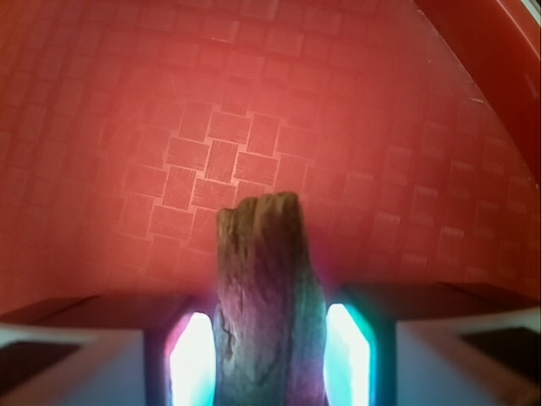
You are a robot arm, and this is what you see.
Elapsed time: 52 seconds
Q1. How far away from the viewer does the spot at column 266, row 68 sit? Report lengths in centimeters.
A1. Depth: 8 cm.

Q2. How far would I have to move to get from the spot at column 395, row 95 to the spot at column 297, row 38 in a straight line? Report lengths in centimeters.
A2. 3 cm

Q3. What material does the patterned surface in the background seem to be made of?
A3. It looks like molded plastic.

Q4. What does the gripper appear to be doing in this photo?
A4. It seems to be picking up or holding a rough, elongated object between its fingers.

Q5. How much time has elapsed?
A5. 52 seconds

Q6. Can you estimate how far the spot at column 266, row 68 is from the red tray at column 212, row 101? Report lengths in centimeters.
A6. Roughly 2 cm in a straight line.

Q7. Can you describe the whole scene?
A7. A gripper's two fingers are on either side of a rough, brownish, elongated object at the bottom of the view. Behind it is a red surface with a woven-looking pattern of rectangles, with a raised edge at the upper right. Bright bluish-white light glows near the fingertips.

